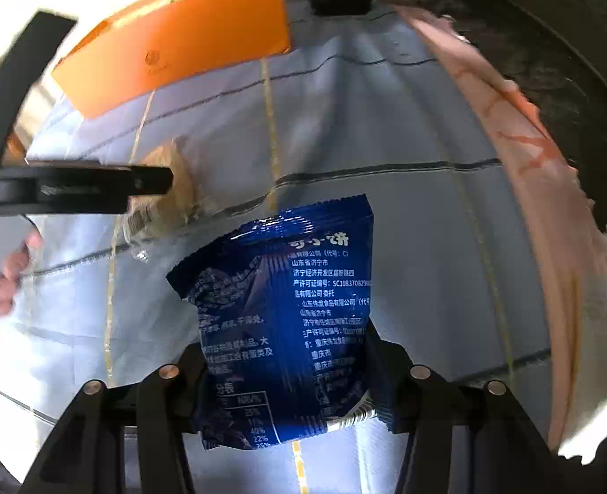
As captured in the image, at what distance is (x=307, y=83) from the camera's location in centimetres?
24.4

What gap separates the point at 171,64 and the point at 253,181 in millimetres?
211

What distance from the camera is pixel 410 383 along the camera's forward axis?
0.069 metres

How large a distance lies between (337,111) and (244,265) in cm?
19.6

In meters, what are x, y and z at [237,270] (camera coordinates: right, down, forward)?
(-0.020, 0.007, 0.084)

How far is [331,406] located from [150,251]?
0.167 metres

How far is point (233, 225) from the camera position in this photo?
7.28 inches

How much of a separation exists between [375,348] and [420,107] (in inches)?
9.00

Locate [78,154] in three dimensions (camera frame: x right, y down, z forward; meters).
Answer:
(-0.291, -0.122, 0.253)

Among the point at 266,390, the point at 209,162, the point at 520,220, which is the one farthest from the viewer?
the point at 209,162

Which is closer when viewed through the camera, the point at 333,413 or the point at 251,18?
the point at 333,413

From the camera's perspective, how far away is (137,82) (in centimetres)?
25.2

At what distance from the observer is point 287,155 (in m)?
0.207

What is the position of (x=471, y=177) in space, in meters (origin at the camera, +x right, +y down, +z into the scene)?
(0.133, -0.054, 0.183)

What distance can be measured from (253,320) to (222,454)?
0.113 meters

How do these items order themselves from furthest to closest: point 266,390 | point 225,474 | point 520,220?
point 520,220 → point 225,474 → point 266,390

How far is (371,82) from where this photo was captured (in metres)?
0.240

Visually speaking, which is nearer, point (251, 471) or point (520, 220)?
point (251, 471)

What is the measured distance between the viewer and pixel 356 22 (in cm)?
29.7

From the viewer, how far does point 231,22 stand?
0.719ft

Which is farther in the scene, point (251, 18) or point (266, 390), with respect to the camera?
point (251, 18)

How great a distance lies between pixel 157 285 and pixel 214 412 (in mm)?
122

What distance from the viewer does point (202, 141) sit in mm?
227
